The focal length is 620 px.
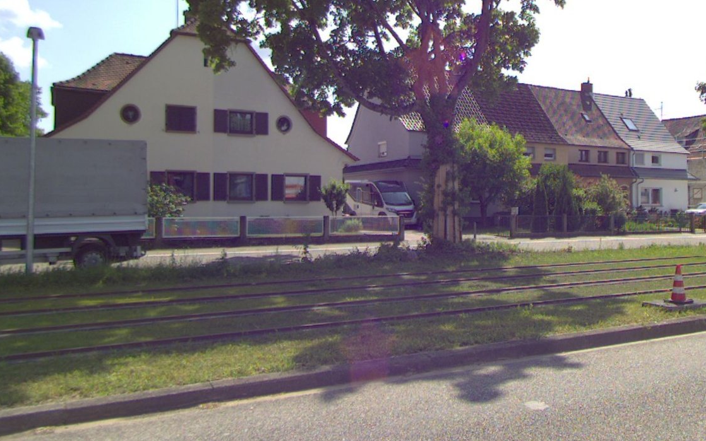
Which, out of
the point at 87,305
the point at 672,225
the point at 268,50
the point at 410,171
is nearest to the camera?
the point at 87,305

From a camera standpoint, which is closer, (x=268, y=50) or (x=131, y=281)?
(x=131, y=281)

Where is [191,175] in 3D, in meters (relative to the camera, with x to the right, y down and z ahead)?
(-6.97, -1.92, 28.33)

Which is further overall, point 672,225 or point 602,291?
point 672,225

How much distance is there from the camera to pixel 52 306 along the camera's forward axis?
366 inches

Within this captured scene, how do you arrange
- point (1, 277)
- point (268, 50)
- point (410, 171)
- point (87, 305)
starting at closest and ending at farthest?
1. point (87, 305)
2. point (1, 277)
3. point (268, 50)
4. point (410, 171)

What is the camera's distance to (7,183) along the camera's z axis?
1325 cm

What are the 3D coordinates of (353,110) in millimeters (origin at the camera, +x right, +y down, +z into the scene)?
(151, -7477, 43693)

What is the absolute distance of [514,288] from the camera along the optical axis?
10637mm

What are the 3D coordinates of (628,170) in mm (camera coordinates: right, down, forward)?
(20572, -3523, 44212)

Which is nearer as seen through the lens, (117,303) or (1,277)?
(117,303)

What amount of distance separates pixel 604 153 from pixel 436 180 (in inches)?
1233

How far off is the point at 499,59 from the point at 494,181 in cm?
1608

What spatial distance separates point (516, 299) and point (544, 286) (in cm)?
182

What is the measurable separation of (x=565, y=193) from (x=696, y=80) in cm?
771

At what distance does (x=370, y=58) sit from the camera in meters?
18.5

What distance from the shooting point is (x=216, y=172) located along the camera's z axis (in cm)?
2863

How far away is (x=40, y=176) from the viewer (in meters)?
13.5

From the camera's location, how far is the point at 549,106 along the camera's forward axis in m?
45.0

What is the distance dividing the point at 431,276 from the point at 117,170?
714cm

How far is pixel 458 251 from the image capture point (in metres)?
16.1

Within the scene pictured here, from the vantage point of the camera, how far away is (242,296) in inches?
401

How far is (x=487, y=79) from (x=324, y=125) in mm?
14545
